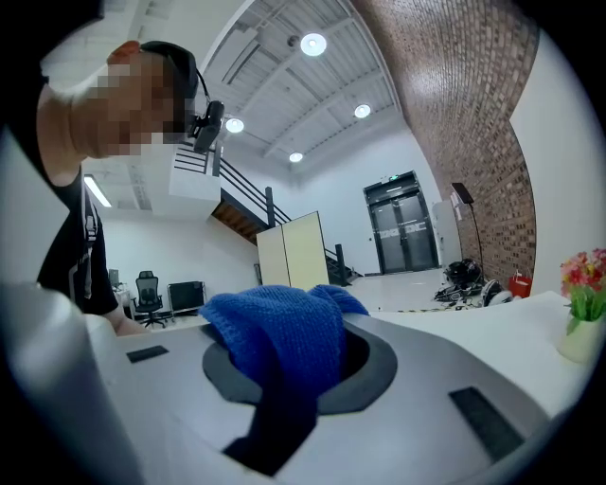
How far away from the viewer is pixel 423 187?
3.63m

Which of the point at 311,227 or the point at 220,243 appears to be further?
the point at 220,243

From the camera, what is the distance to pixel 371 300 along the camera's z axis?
2.58 meters

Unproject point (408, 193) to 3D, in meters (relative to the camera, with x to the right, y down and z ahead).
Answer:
(3.554, -1.478, 4.039)

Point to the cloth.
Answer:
(283,340)

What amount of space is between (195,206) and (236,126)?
2768mm

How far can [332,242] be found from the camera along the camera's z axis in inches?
229.26

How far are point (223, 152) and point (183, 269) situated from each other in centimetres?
434.3

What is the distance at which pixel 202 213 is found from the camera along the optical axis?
129.54 inches

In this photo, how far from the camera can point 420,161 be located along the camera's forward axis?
358.3 cm

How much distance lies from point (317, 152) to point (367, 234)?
441.4cm

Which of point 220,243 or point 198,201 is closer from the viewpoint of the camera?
point 198,201

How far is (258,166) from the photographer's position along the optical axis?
5653mm

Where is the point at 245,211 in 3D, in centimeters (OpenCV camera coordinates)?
(-153.6, -70.2, 366.7)

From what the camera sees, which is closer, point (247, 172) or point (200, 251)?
point (200, 251)

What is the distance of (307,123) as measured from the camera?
15.643 feet

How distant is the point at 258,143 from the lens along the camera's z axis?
213.09 inches

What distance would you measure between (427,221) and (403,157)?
2310 mm
